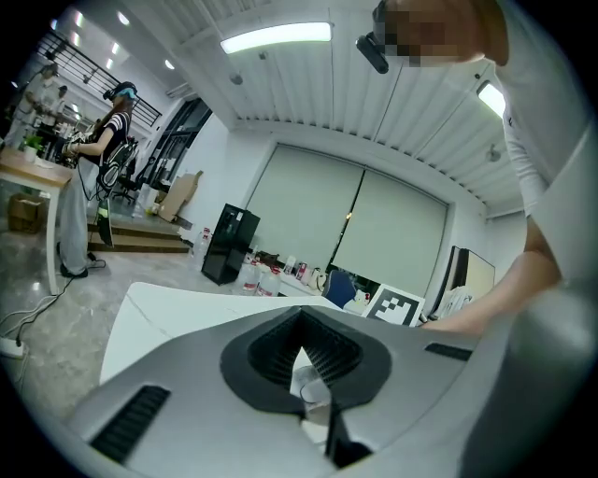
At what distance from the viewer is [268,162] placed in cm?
260.0

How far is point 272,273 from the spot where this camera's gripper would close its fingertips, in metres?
1.750

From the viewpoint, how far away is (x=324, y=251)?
7.613 ft

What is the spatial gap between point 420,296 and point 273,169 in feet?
11.878

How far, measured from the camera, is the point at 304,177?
8.072 ft

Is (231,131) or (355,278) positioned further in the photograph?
(231,131)

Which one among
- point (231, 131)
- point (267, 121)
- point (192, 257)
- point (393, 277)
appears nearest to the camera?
point (192, 257)

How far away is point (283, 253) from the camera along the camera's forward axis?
240.6 centimetres

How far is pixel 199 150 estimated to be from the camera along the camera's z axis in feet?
9.095

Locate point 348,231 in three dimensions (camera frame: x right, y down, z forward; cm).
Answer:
(81.3, -10.8, 228.4)

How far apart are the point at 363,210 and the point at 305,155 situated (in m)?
1.516

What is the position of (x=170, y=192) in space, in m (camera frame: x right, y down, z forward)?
(-3.106, -1.077, 2.608)

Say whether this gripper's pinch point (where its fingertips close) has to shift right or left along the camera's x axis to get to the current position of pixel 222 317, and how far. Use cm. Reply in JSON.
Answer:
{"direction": "left", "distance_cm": 18.3}

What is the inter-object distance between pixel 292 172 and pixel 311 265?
1.733m

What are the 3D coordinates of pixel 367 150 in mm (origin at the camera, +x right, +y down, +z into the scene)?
(1132, -1460, 2027)

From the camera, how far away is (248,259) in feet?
7.363

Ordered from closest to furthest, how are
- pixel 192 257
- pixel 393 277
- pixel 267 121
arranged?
pixel 192 257
pixel 393 277
pixel 267 121

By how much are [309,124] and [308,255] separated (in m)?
2.388

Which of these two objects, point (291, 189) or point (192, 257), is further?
point (291, 189)

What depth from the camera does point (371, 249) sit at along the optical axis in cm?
220.9

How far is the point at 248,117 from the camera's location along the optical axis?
239.4cm

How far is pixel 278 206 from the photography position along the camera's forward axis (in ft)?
8.132

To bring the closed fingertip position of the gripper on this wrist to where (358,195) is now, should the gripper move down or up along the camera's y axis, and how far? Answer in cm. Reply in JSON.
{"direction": "up", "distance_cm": 78.3}

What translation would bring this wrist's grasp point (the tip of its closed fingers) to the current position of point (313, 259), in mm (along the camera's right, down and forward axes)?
(215, 308, 2228)

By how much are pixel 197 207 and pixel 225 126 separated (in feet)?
6.365

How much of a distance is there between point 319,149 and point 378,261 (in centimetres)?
228.2
